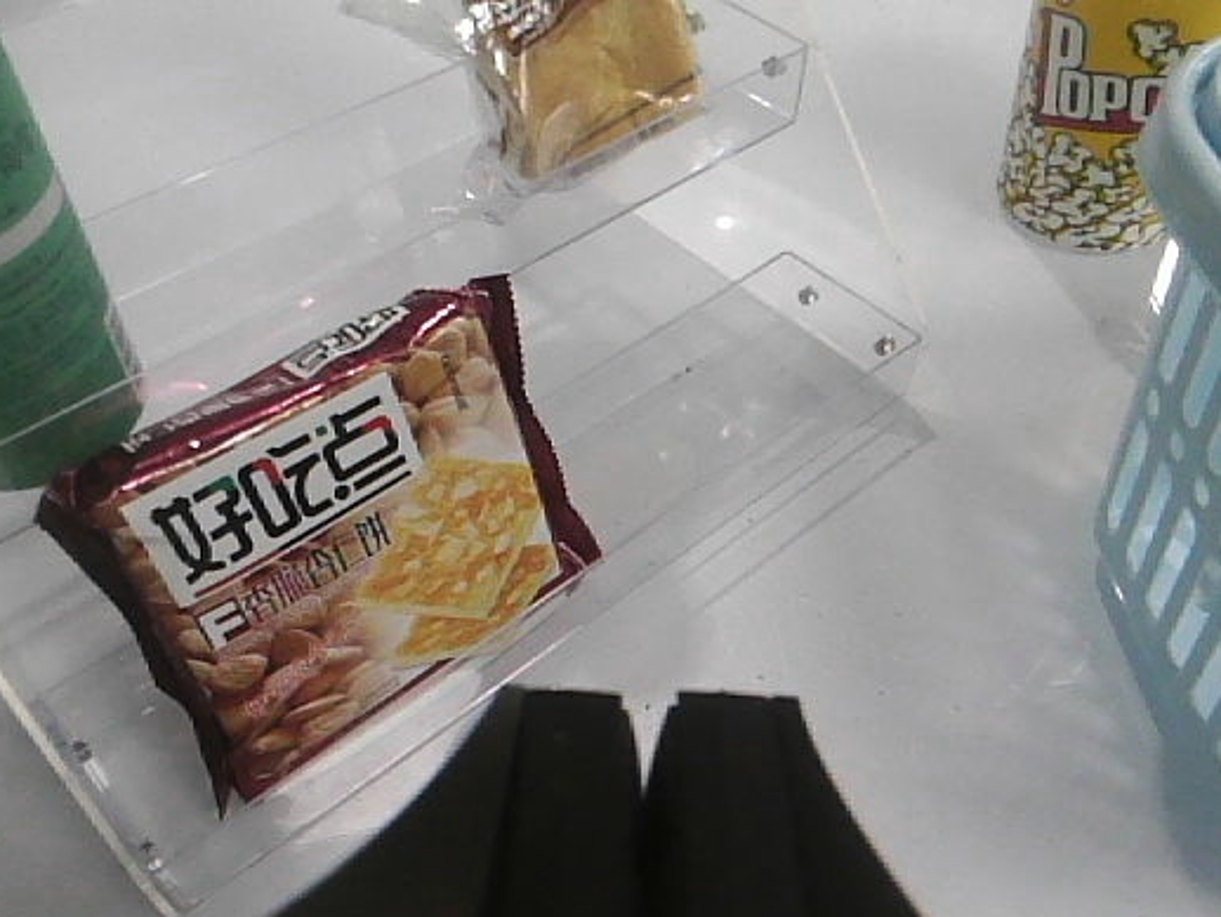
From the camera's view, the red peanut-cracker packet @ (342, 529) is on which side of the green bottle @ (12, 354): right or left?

right

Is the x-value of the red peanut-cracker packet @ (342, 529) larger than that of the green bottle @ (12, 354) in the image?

yes

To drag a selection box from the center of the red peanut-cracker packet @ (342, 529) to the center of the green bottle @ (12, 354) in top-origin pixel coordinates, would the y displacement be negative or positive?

negative

